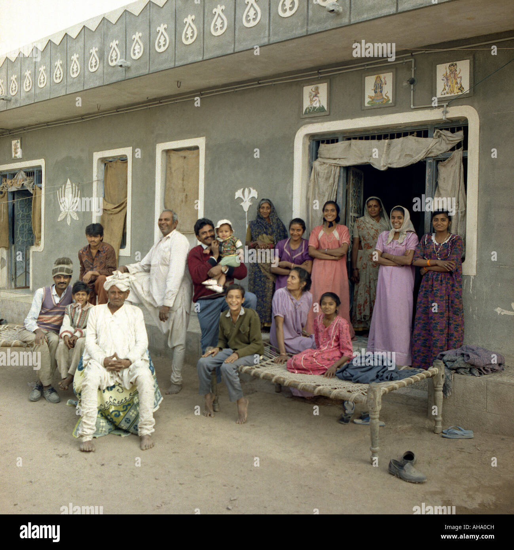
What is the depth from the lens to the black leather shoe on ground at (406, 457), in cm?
390.4
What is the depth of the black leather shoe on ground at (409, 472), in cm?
381.1
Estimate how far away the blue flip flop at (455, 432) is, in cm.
460.9
